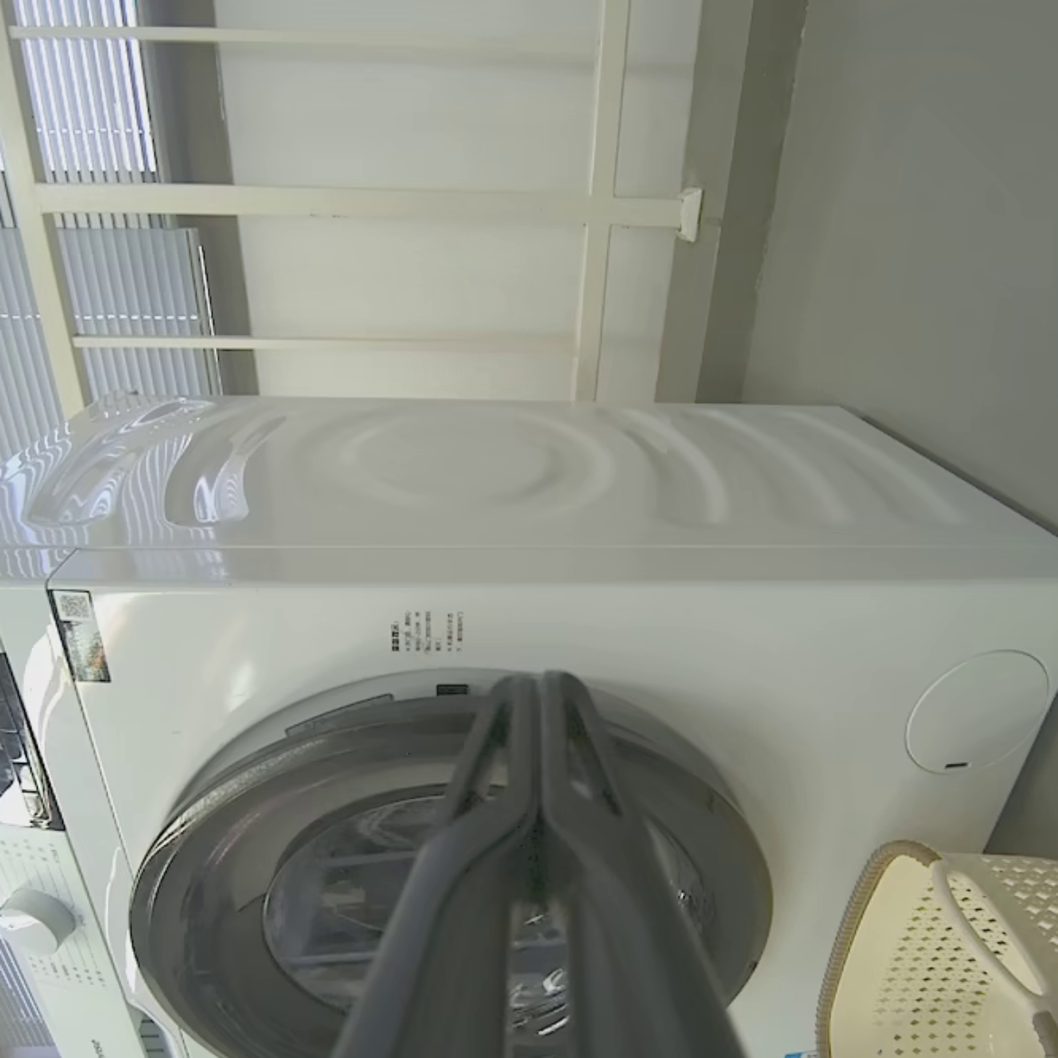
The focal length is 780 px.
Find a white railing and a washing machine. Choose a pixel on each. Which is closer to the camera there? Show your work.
White railing: at (596, 208), depth ~ 105.8 cm
Washing machine: at (207, 621), depth ~ 46.5 cm
Depths: 46.5 < 105.8
Answer: washing machine
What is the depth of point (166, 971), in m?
0.54
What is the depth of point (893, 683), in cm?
51.6
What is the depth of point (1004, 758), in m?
0.56
